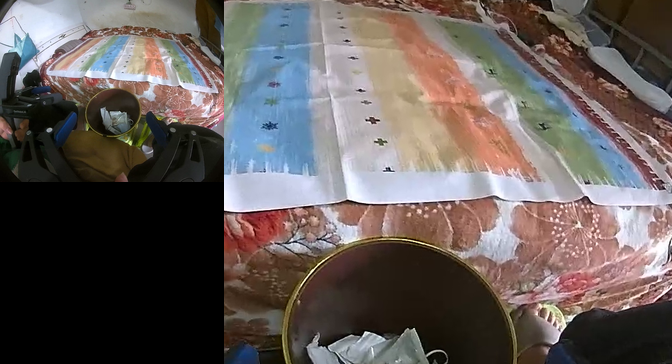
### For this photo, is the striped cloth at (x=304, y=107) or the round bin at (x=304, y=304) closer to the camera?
The round bin

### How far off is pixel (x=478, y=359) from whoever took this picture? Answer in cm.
About 40.5 cm

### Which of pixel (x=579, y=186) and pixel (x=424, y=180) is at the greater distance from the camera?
Pixel (x=579, y=186)

